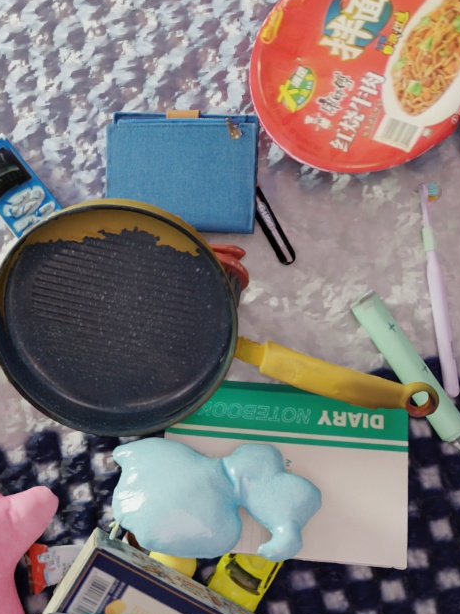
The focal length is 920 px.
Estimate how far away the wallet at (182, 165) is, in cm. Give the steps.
Endpoints: (105, 172), (256, 172)
Physical size ≈ 13.1 cm
Apparent size = 256 - 105 = 151 px
Distance = focal length · physical size / apparent size = 920 · 13.1 / 151 = 79.8 cm
